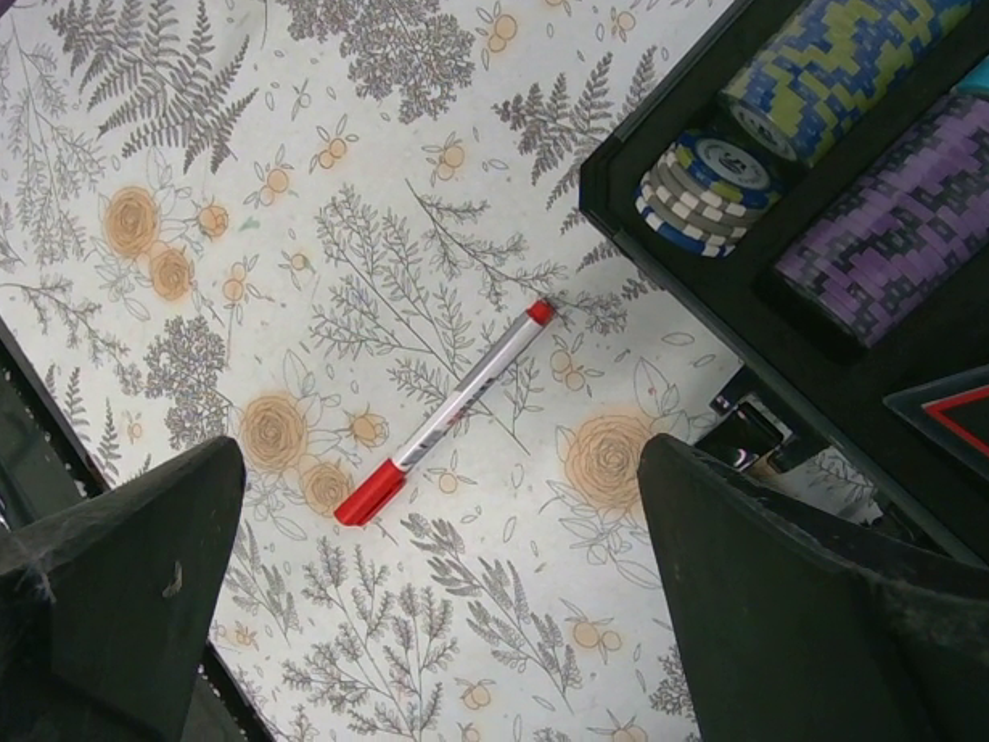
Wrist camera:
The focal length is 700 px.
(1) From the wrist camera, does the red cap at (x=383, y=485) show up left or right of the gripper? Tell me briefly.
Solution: I'd say left.
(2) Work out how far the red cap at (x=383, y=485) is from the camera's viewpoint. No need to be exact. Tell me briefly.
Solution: That's 326 millimeters.
